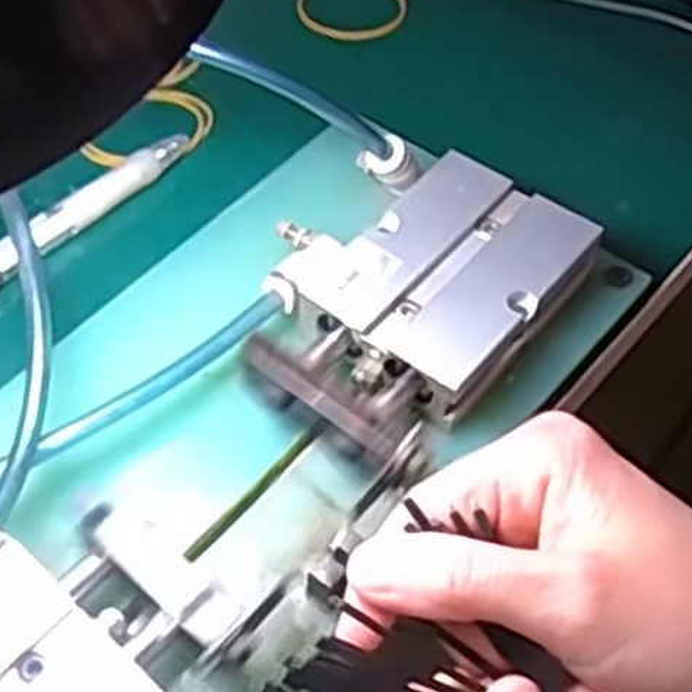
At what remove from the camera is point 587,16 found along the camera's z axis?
0.406 meters

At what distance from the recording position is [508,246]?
307mm

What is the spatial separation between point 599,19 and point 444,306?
0.174 metres

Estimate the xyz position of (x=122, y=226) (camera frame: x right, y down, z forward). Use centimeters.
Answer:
(-7.6, -4.1, 34.8)

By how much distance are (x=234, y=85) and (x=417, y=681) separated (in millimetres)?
233

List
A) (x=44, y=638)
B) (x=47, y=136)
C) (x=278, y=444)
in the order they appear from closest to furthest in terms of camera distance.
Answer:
(x=47, y=136) < (x=44, y=638) < (x=278, y=444)

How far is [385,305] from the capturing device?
0.292 metres

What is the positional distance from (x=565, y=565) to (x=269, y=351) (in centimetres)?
9.4

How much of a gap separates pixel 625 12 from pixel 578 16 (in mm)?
18

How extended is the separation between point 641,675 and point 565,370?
0.321 ft

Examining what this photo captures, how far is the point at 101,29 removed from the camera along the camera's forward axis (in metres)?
0.168

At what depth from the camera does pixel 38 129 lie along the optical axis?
0.542 feet

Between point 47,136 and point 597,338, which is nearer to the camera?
point 47,136

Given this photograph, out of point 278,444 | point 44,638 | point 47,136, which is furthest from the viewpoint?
point 278,444

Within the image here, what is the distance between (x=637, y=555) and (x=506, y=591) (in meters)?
0.032

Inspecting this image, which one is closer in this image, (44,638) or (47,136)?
(47,136)

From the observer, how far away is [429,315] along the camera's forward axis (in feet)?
0.952

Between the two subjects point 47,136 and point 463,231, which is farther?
point 463,231

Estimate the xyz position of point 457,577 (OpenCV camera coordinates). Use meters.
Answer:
(0.024, 0.051, 0.234)

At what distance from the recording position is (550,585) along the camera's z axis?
0.233m

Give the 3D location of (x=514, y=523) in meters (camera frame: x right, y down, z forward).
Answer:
(0.041, 0.043, 0.258)

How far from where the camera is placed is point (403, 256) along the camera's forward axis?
0.302 metres

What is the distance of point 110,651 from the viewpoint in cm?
23.2
